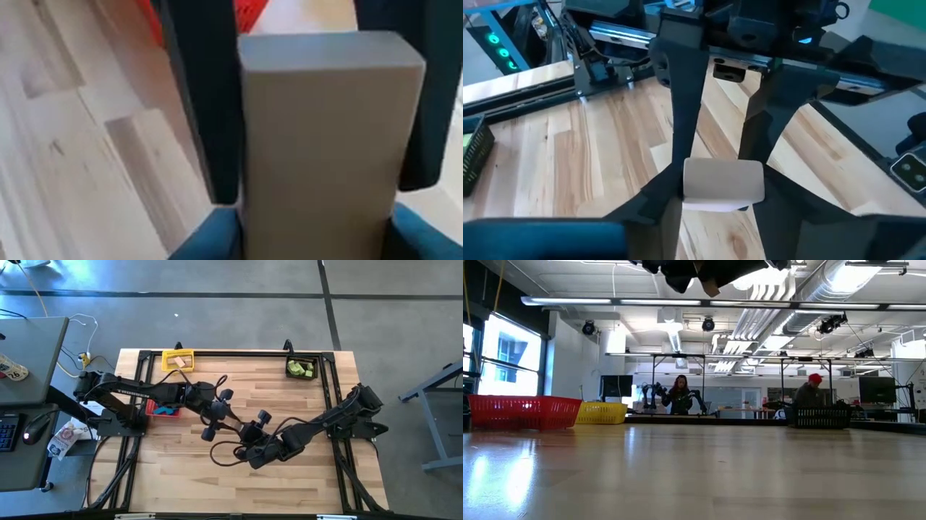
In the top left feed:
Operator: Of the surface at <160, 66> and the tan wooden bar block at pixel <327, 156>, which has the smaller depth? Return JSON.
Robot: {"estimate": "tan wooden bar block at pixel <327, 156>"}
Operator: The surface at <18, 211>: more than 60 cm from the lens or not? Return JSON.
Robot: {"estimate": false}
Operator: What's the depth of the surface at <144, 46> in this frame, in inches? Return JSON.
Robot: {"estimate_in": 17.1}
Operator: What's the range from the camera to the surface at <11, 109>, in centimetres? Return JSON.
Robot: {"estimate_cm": 36.9}
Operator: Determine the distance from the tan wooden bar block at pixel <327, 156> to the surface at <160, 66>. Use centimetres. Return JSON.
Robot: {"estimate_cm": 34.7}
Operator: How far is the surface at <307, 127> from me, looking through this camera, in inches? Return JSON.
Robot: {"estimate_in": 3.4}
